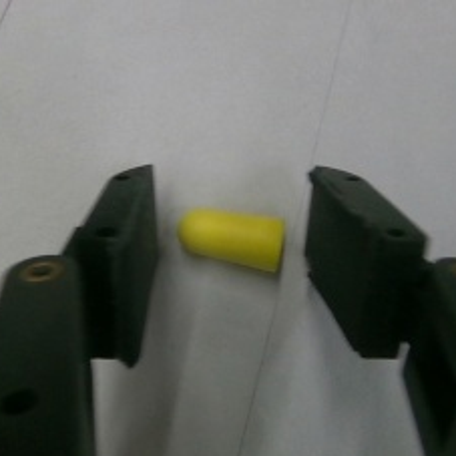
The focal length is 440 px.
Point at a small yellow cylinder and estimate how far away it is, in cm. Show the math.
Location: (236, 238)
Edge pixels: (179, 226), (281, 246)
Apparent span = √((281 − 179)² + (246 − 226)²) = 104 px
Actual span ≈ 2.4 cm
Distance = focal length × actual span ÷ apparent span = 440 × 2.4 ÷ 104 = 10.2 cm
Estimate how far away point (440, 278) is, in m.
0.07
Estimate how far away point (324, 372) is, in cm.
10.4
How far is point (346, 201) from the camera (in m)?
0.08
